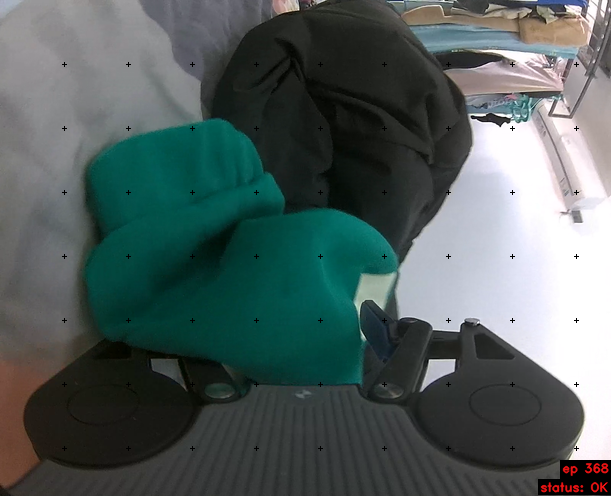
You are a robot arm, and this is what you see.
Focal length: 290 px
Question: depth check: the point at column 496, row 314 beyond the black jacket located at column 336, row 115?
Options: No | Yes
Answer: Yes

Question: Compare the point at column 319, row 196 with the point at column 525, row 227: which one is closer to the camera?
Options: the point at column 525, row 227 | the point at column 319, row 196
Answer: the point at column 319, row 196

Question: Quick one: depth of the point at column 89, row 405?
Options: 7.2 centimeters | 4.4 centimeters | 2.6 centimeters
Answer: 4.4 centimeters

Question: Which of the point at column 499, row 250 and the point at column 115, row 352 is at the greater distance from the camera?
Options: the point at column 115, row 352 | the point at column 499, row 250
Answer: the point at column 499, row 250

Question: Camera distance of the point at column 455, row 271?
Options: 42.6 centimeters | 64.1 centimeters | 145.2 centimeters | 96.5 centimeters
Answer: 145.2 centimeters

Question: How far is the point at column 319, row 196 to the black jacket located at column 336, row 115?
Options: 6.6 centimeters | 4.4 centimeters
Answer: 6.6 centimeters

